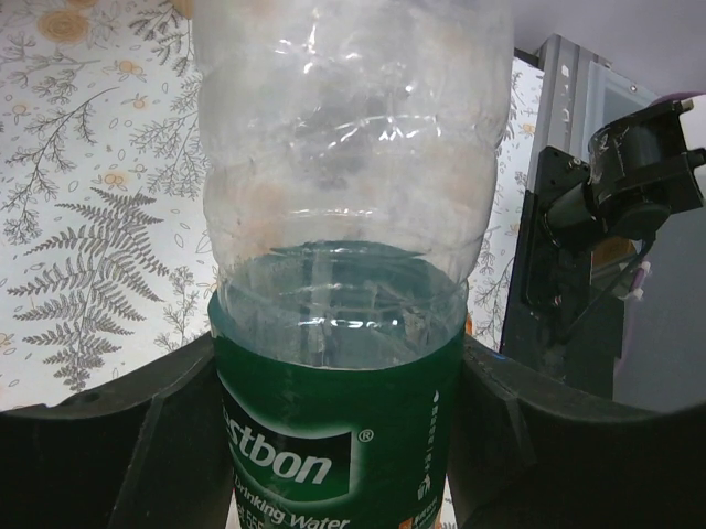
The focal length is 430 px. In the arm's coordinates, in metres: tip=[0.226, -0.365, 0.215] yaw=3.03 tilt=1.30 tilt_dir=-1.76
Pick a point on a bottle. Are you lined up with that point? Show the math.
Bottle: pixel (320, 405)
Where the gripper would land if it went straight down: (272, 393)
Gap right in the image ~ -0.018 m (as if seen from straight overhead; perspective puts the point's pixel right of the landing spot)
Gap up in the image ~ -0.034 m
Image right, in the arm's axes = (cos(yaw), sin(yaw)) = (cos(3.03), sin(3.03)) = (-0.994, 0.111)
Image up, in the arm's axes = (-sin(yaw), cos(yaw)) = (-0.111, -0.994)
Move = gap right * image right + gap up * image up = -0.018 * (-0.994, 0.111) + (-0.034) * (-0.111, -0.994) = (0.022, 0.032) m
New position = tip + move = (0.226, -0.365) + (0.022, 0.032) = (0.248, -0.333) m
Distance to move = sqrt(0.022**2 + 0.032**2) = 0.039 m
Lined up (within 0.02 m)? 0.039 >= 0.02, so no
